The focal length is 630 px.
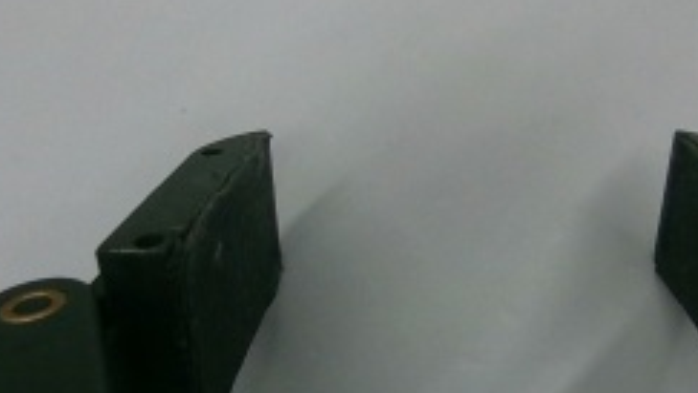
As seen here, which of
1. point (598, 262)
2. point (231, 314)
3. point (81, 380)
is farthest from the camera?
point (598, 262)

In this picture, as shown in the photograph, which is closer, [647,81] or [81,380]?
[81,380]

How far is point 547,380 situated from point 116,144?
0.287 ft

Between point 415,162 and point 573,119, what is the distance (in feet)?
0.10

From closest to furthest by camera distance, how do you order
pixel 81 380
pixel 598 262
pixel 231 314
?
pixel 81 380 → pixel 231 314 → pixel 598 262

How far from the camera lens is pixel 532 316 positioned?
3.98 inches

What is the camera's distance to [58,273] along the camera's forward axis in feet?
0.36

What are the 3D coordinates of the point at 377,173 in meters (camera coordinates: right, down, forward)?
(0.006, -0.004, 0.114)

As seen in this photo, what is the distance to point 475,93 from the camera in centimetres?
11.9

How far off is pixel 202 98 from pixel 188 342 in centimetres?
6.4

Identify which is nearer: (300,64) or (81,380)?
(81,380)

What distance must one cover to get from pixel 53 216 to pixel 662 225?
104 mm

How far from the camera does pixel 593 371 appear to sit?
0.315 feet

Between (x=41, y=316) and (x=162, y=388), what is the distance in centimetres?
1.5

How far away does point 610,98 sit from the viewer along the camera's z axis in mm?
117

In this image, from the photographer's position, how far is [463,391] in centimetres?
9.8

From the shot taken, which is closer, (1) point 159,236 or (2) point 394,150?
(1) point 159,236

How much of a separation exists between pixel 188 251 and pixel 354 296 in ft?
0.14

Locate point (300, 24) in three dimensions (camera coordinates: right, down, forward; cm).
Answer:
(-0.9, -3.5, 12.9)

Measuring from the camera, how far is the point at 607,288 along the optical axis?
101 millimetres

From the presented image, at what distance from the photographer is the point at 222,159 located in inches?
3.55

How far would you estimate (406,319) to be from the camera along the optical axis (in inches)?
4.06

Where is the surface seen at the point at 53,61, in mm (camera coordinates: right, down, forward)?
(-57, -27, 130)
